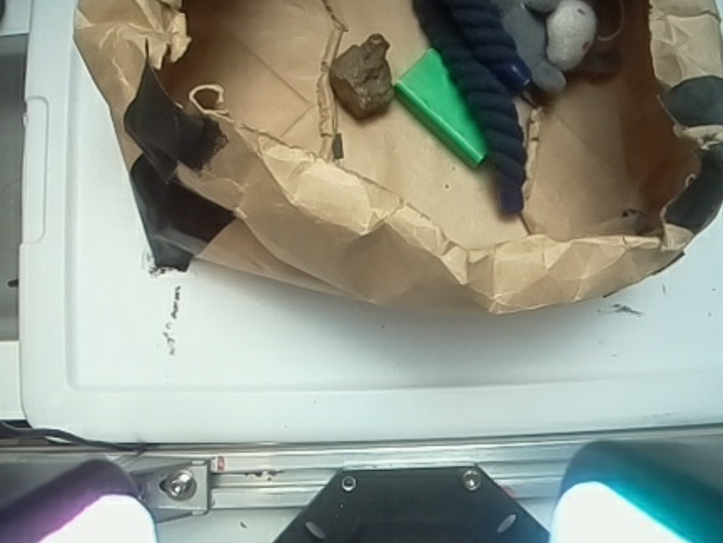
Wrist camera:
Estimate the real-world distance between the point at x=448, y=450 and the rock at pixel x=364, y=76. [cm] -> 20.3 centimeters
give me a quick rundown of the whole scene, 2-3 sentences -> A crumpled brown paper bag with black patches sits open on a white plastic surface. Inside are a brown rock-like lump, a bright green block, a dark blue rope-like item and a grey plush toy. A metal rail and parts of the gripper show along the bottom of the view.
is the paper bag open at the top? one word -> Yes
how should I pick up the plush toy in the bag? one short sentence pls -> Grip its soft body gently and lift it straight up so it clears the paper rim.
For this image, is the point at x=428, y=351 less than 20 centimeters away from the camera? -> no
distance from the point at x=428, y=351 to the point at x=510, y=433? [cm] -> 6.2 centimeters
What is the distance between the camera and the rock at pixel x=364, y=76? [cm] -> 29.2 centimeters
